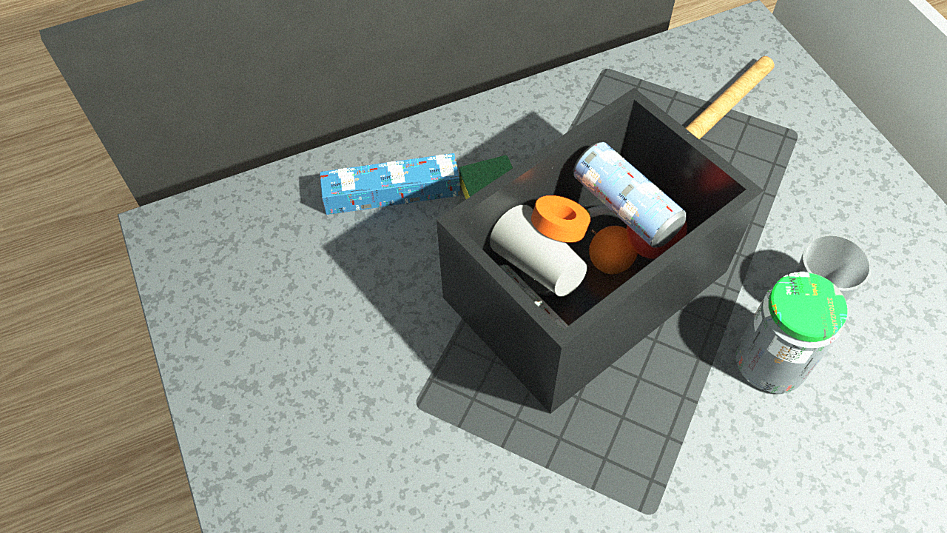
In this picture, how far from the camera is the jar at x=791, y=332 in cm?
Answer:
The jar at x=791, y=332 is at a depth of 87.4cm.
In this picture, how far from the camera is the cup at x=536, y=252 in cm?
Answer:
The cup at x=536, y=252 is at a depth of 94.6cm.
In this picture, how far from the camera is the box at x=390, y=183 in cm?
Answer:
The box at x=390, y=183 is at a depth of 110.5cm.
In this picture, how far from the camera is the spot at pixel x=490, y=163 in cm?
Answer:
The spot at pixel x=490, y=163 is at a depth of 112.7cm.
In this picture, how far from the camera is the spot at pixel x=773, y=330 in cm?
Answer:
The spot at pixel x=773, y=330 is at a depth of 89.1cm.
